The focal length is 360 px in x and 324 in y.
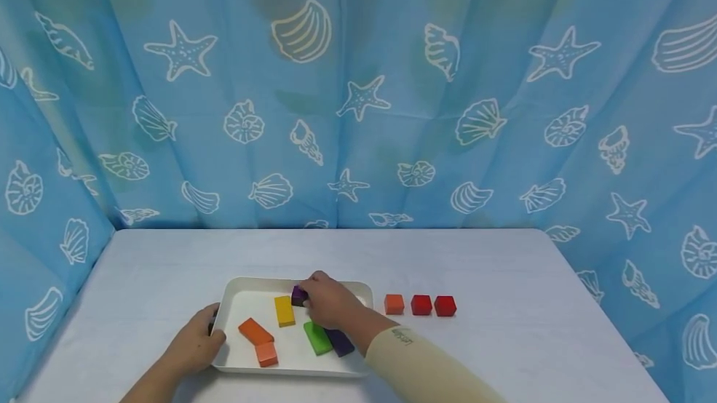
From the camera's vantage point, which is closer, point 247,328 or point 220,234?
point 247,328

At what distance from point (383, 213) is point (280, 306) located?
329 mm

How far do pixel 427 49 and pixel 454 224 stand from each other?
439mm

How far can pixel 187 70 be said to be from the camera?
562 mm

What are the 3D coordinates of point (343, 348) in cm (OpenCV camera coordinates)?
(-2.5, 26.8, 57.8)

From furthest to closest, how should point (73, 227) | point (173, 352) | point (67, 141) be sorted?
point (67, 141) → point (73, 227) → point (173, 352)

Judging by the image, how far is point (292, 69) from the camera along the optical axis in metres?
0.596

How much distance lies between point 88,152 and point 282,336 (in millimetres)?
554

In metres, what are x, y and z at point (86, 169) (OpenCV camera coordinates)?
(-0.567, -0.075, 0.705)

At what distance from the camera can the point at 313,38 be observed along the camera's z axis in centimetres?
56.5

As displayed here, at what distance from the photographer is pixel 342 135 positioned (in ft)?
2.253

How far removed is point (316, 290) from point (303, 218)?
0.301m

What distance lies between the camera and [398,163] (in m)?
0.749

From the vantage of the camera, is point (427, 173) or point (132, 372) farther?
point (427, 173)

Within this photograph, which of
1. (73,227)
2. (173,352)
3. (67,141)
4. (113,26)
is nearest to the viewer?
(173,352)

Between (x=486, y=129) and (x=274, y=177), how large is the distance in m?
0.428

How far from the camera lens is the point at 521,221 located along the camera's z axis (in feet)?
2.956

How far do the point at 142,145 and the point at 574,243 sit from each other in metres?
0.994

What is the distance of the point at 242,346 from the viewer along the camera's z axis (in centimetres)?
56.6

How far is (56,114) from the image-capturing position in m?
0.625

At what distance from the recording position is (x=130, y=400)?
39.8 centimetres

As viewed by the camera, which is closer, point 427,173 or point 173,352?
point 173,352

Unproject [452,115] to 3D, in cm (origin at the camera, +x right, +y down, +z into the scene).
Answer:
(16.6, -17.1, 68.5)
